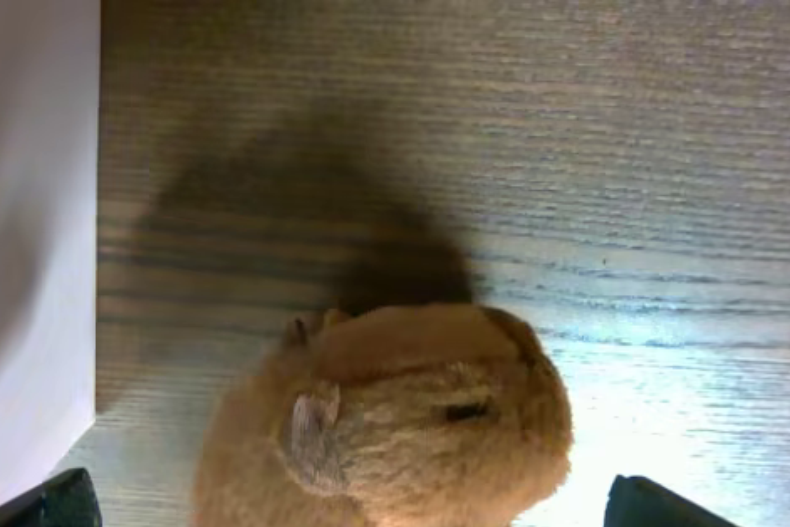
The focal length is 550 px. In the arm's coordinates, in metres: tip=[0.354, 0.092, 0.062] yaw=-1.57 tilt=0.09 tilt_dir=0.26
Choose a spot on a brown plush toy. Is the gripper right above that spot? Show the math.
Brown plush toy: pixel (388, 443)
Spot straight below the gripper: (359, 466)
Offset right in the picture ~ 0.006 m
Offset up in the picture ~ 0.003 m
Picture right, in the arm's axes = (cos(yaw), sin(yaw)) = (cos(-1.57), sin(-1.57)) = (0.001, -1.000)
Picture up, in the arm's axes = (-sin(yaw), cos(yaw)) = (1.000, 0.001)
Move = offset right * picture right + offset up * picture up = 0.006 * (0.001, -1.000) + 0.003 * (1.000, 0.001) = (0.003, -0.006) m
Goal = tip + move = (0.354, 0.092) + (0.003, -0.006) = (0.357, 0.086) m
Length of the move = sqrt(0.003**2 + (-0.006)**2) = 0.007 m
Lined up (within 0.02 m)? 0.007 < 0.02, so yes
